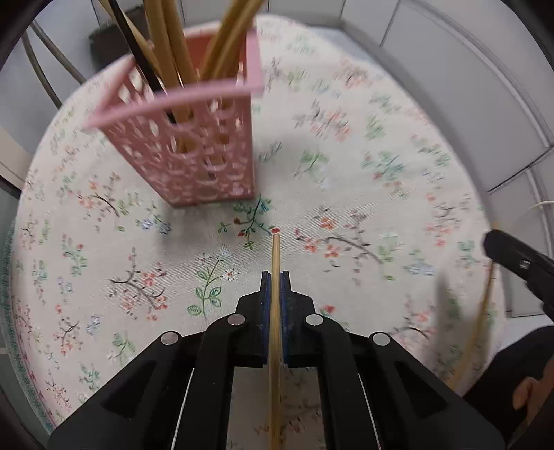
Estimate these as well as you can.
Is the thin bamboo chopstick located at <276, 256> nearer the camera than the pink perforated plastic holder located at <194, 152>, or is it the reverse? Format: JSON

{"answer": "pink perforated plastic holder"}

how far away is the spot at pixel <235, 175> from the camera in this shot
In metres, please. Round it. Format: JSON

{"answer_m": 0.13}

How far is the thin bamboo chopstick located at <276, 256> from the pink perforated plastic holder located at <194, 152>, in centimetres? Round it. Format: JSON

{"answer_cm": 8}

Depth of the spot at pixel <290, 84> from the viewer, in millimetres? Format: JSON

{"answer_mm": 195}

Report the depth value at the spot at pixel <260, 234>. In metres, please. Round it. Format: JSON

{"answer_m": 0.15}

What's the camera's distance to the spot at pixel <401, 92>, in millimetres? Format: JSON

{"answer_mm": 218}

